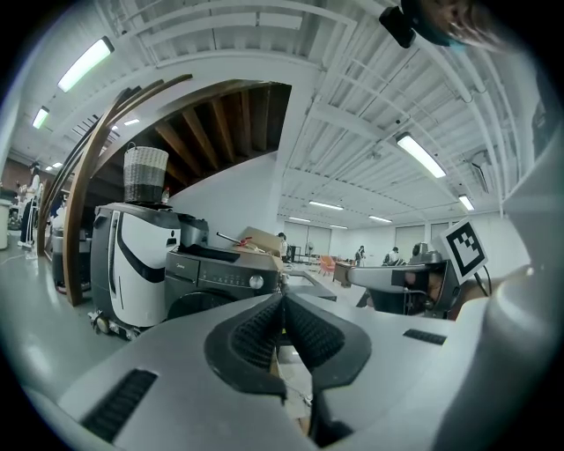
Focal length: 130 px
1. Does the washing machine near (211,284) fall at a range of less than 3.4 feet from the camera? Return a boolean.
True
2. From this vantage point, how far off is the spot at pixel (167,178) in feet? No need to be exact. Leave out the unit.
5
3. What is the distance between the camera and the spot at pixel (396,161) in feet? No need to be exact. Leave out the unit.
6
